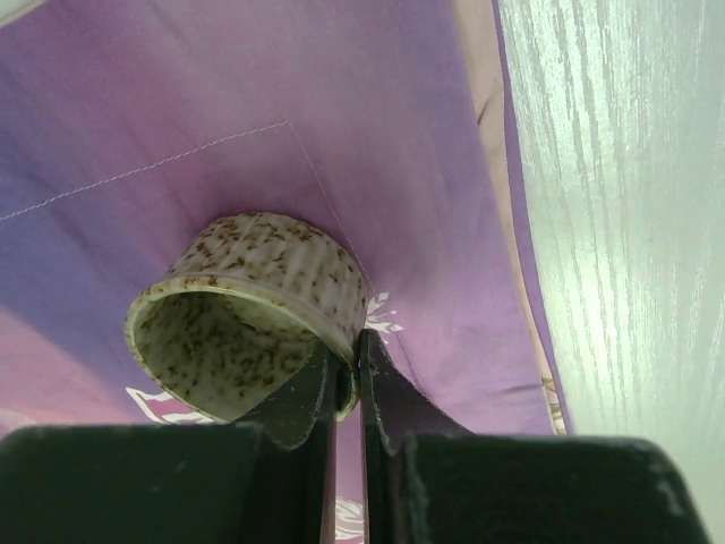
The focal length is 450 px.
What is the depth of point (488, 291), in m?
0.148
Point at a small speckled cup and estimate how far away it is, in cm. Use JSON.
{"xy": [263, 286], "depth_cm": 11.5}
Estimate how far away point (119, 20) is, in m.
0.106
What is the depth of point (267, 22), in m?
0.102
